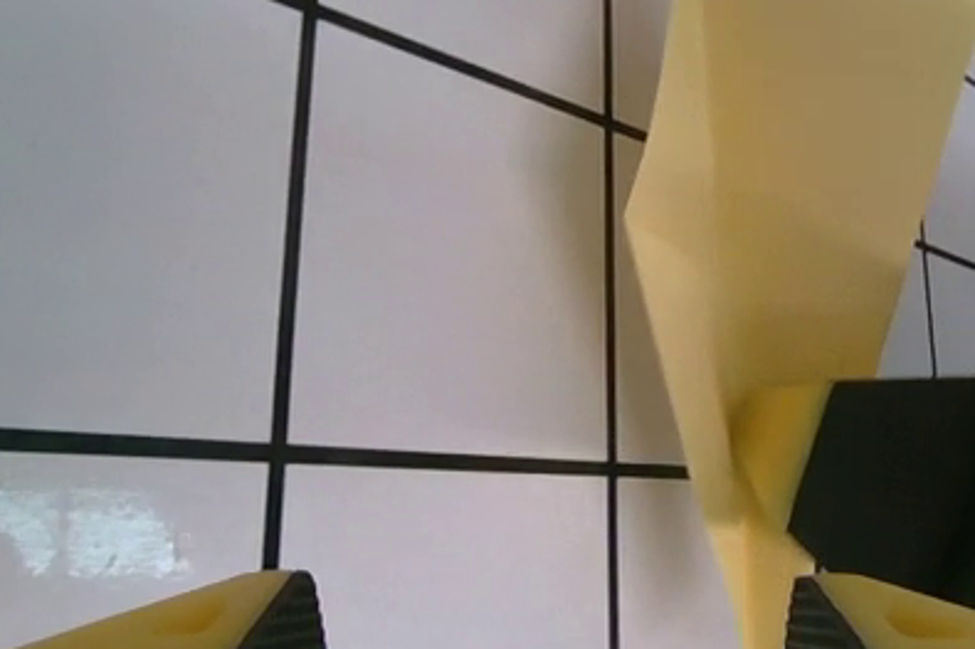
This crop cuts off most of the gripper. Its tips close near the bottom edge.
Which direction, left or right, aligns the end effector with the yellow paper at column 818, row 57?
Going by the photo, right.
Is the gripper going to be short of the yellow paper at column 818, row 57 even after moving 420 mm in the direction it points? Answer yes or no.
No
Up or down, and how much, to bring the fingers in line with the yellow paper at column 818, row 57 in the wrist camera picture?
Jog 11 mm up.
